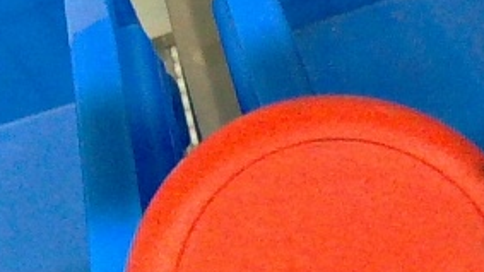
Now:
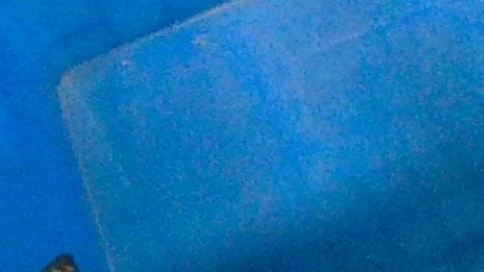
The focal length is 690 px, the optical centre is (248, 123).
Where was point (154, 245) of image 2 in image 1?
hidden
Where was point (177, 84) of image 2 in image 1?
[378, 46]
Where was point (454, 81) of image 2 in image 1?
out of view
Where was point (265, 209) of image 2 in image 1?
hidden
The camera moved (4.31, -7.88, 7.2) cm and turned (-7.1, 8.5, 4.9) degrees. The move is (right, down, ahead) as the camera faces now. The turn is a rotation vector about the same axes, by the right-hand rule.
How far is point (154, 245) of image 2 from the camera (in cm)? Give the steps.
Same point in image 1: hidden, so can't triangulate
Depth: about 29.0 cm
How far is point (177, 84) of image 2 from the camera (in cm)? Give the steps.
Same point in image 1: (378, 46)
Lens distortion: small
Corrected for the turn = (378, 46) rotated by (7.1, -8.5, -4.9) degrees = (265, -47)
Shift in y = -47 - 84 = -131 px
Pixels from centre = -47 - 123 = -170 px
Depth = (focal length * move down - pixels from centre * move ahead) / shift = (690 * (-7.88) - (-170) * 7.2) / (-131) = (-5437.2 - (-1224)) / (-131) = -4213.2 / (-131) = 32.2 cm
